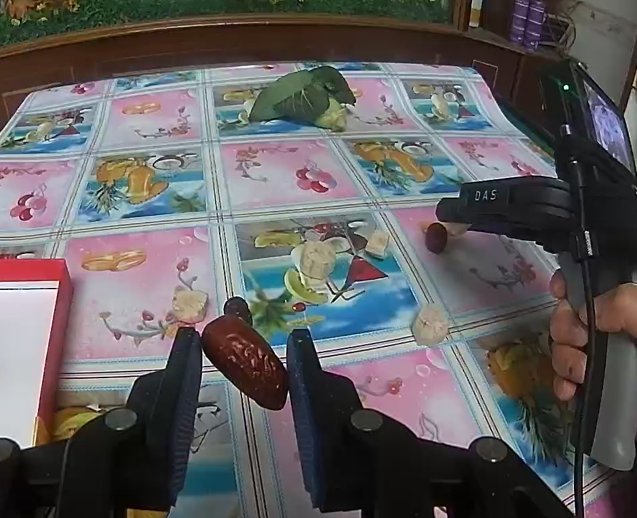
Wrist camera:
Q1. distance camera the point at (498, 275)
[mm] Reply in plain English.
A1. The z-distance from the camera to the point at (498, 275) is 343mm.

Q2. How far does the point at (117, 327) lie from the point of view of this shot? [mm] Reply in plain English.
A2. From where the picture was taken, the point at (117, 327) is about 262mm away.

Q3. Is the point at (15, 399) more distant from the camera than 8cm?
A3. yes

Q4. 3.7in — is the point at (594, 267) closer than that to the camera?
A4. no

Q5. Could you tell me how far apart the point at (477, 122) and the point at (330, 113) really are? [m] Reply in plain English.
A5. The distance from the point at (477, 122) to the point at (330, 113) is 0.260m.

